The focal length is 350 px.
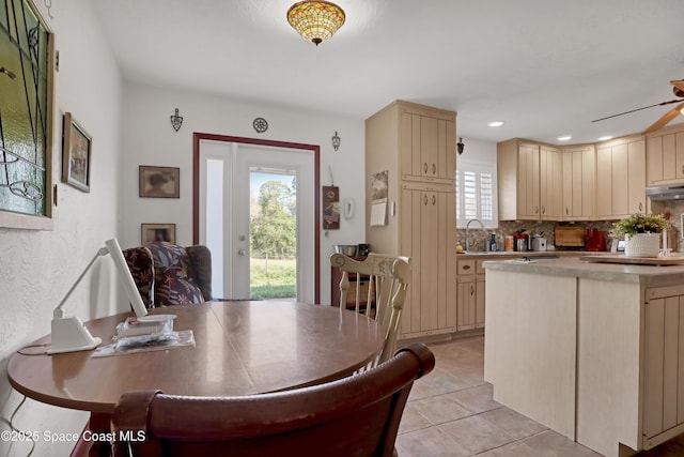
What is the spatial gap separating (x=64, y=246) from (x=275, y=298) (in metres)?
2.21

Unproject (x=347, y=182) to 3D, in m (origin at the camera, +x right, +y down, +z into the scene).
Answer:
(0.07, -0.52, 3.89)

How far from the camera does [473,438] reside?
6.40 feet

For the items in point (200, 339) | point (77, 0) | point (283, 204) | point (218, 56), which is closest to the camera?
point (200, 339)

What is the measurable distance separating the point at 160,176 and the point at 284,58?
152 cm

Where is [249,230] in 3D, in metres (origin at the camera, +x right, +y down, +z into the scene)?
(-0.92, 0.02, 3.45)

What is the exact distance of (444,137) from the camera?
12.2 feet

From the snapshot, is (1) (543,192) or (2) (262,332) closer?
(2) (262,332)

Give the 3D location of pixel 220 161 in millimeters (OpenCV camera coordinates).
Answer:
(-1173, -651, 3340)

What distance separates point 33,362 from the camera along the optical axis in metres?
0.90

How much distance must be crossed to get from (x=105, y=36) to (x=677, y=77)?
4359 mm

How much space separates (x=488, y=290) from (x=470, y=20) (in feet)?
5.81

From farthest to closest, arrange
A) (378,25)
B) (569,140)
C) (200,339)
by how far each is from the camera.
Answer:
1. (569,140)
2. (378,25)
3. (200,339)

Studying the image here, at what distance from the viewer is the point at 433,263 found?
11.9 feet

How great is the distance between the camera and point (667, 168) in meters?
4.12

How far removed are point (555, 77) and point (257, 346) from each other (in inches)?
126

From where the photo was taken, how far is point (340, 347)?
3.40ft

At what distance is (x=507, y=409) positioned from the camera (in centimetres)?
228

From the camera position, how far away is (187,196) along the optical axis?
319cm

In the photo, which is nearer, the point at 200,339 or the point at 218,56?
the point at 200,339

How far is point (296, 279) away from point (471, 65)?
8.34 feet

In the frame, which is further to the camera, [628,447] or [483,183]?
[483,183]

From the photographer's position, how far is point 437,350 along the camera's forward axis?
3500 millimetres
